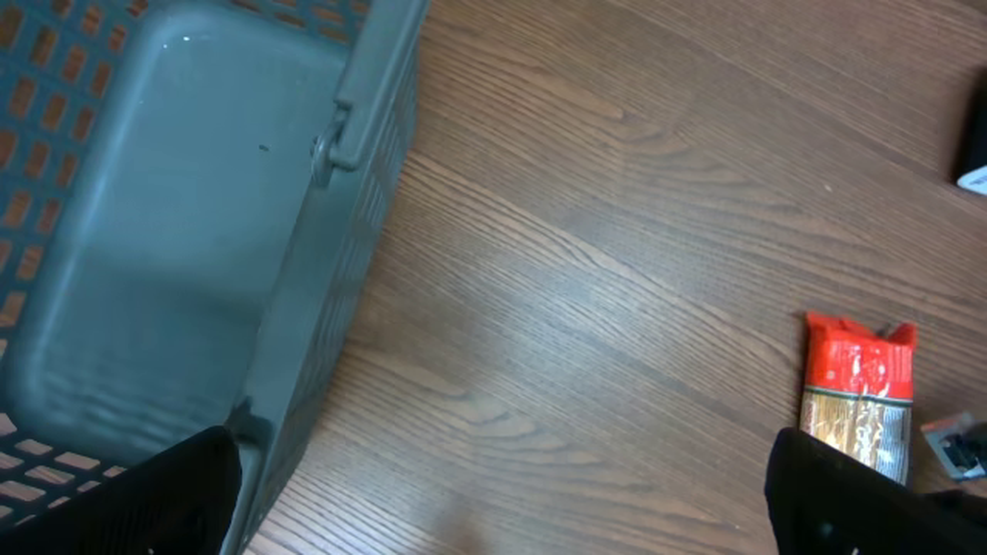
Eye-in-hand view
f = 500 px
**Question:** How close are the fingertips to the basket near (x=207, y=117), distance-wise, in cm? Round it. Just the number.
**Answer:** 43

